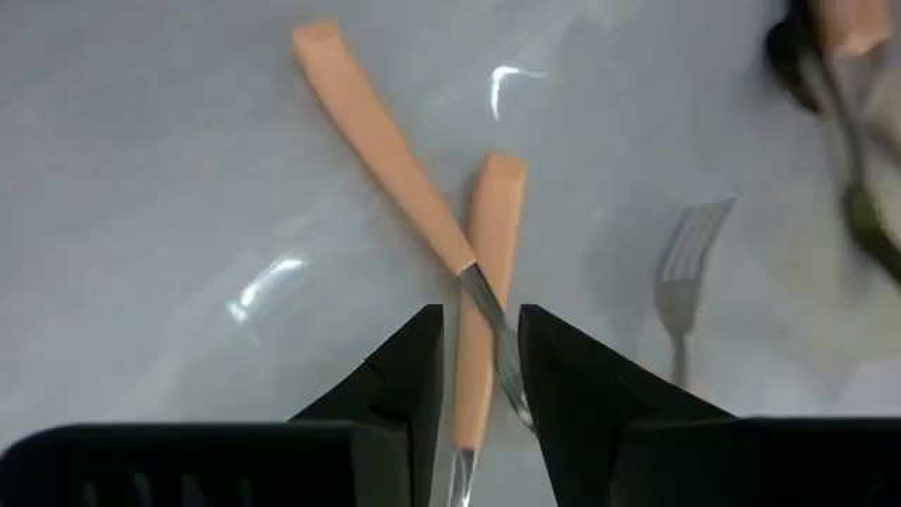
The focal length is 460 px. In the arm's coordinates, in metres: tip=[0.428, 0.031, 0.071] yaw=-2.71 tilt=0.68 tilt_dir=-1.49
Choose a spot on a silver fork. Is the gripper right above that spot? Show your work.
Silver fork: pixel (687, 268)
Spot straight below the gripper: (419, 348)
Offset right in the picture ≈ 0.122 m
Offset up in the picture ≈ 0.037 m
Picture right, in the arm's axes = (cos(yaw), sin(yaw)) = (cos(-2.71), sin(-2.71)) = (-0.908, -0.418)
Picture up, in the arm's axes = (-sin(yaw), cos(yaw)) = (0.418, -0.908)
Move = offset right × picture right + offset up × picture up = 0.122 × (-0.908, -0.418) + 0.037 × (0.418, -0.908) = (-0.095, -0.085) m
New position = tip + move = (0.428, 0.031) + (-0.095, -0.085) = (0.333, -0.054) m
Length of the move = √((-0.095)² + (-0.085)²) = 0.127 m
Lined up (within 0.02 m)? 0.127 ≥ 0.02, so no
